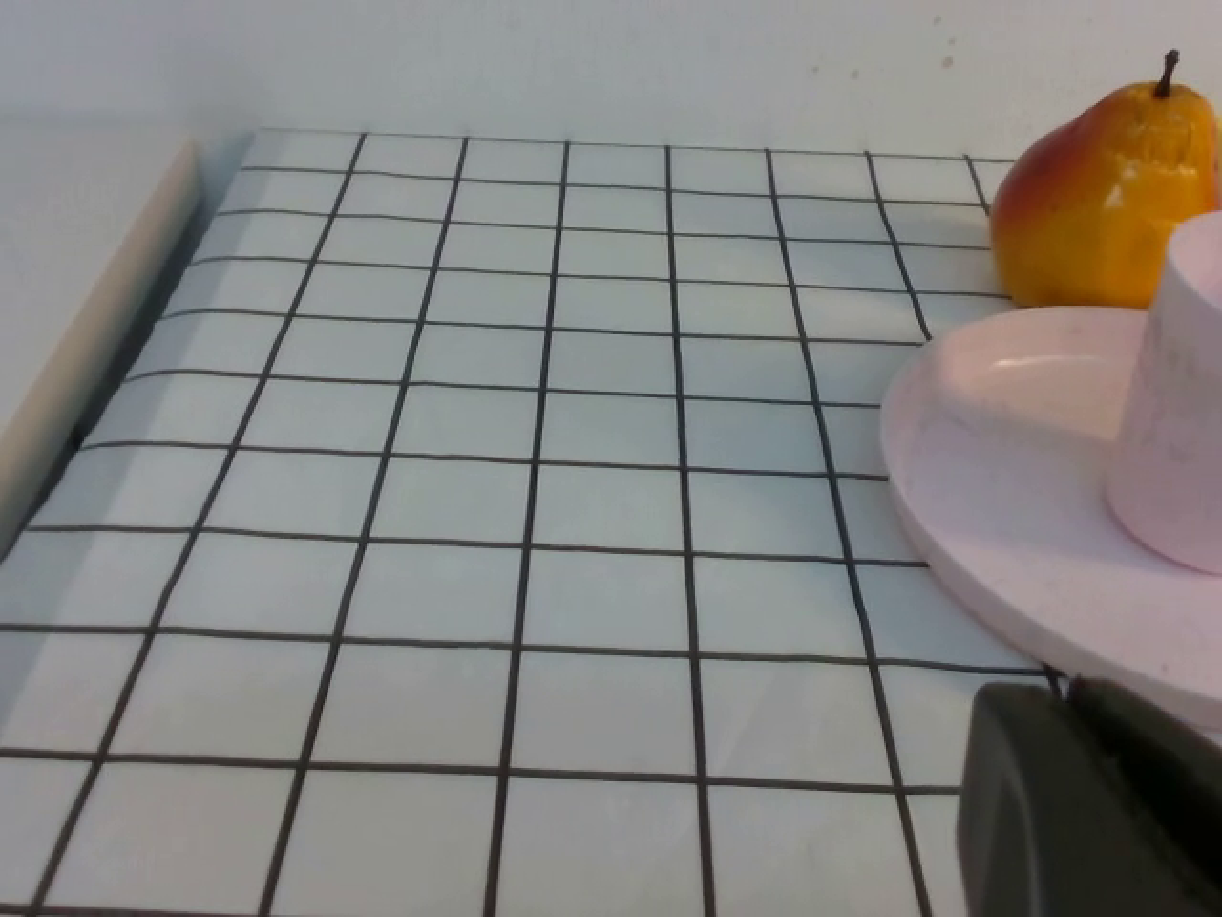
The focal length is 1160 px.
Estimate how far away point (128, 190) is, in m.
0.49
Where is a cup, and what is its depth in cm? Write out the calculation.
Position in the image: (1165, 463)
Edge pixels: (1163, 264), (1163, 554)
Span in the image = 554 - 264 = 290 px
Actual span ≈ 8.9 cm
Depth = focal length * actual span / span in the image = 1160 * 8.9 / 290 = 35.6 cm
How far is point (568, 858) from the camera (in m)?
0.27
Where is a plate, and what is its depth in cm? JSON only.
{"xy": [1003, 411], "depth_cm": 40.4}
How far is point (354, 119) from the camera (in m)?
0.55
